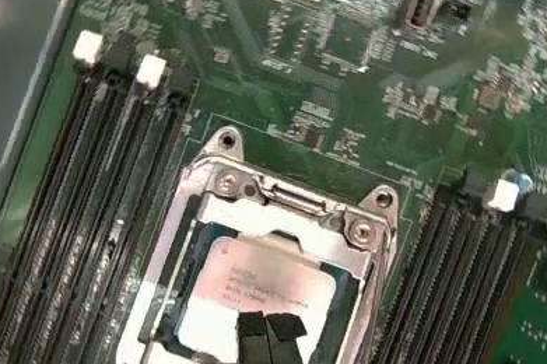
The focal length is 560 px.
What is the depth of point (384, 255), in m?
0.182
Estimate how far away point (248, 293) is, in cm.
17.8
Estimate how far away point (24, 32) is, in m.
0.159
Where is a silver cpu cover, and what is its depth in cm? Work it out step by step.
Pixel: (251, 241)
Edges: (155, 245), (374, 322)
Span in the image = sqrt((374 - 155)**2 + (322 - 245)**2) = 232 px
True span ~ 7.7 cm
Depth = focal length * true span / span in the image = 560 * 7.7 / 232 = 18.6 cm
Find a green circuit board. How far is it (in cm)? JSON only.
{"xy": [346, 101], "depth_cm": 18.6}
